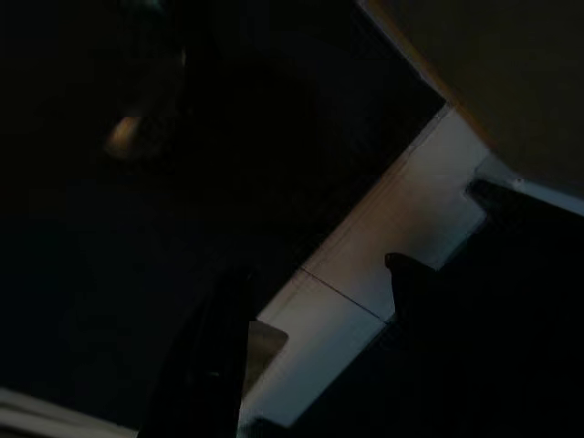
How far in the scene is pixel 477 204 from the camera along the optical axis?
27.81 inches

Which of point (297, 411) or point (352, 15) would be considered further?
point (297, 411)

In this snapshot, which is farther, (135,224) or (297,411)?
(297,411)

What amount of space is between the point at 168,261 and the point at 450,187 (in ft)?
1.71

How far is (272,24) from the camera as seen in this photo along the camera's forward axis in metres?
0.53

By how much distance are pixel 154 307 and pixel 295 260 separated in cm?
26.2

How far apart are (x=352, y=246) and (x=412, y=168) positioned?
17.9 centimetres

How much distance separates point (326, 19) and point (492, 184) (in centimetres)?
41.4

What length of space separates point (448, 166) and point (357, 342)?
15.95 inches

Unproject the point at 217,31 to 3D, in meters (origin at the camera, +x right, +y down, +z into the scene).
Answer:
(-0.105, -0.256, 0.516)

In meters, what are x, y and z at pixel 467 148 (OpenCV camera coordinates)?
(0.311, -0.118, 0.654)

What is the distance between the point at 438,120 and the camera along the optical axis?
2.014ft

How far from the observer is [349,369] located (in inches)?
31.64

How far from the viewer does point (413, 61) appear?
0.57 metres

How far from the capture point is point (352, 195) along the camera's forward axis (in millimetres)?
653

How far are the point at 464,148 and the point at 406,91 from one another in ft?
0.50

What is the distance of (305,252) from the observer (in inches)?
26.67

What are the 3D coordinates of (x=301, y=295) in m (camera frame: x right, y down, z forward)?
(0.018, 0.156, 0.714)

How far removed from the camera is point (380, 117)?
0.61 m

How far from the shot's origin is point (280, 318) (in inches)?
28.42
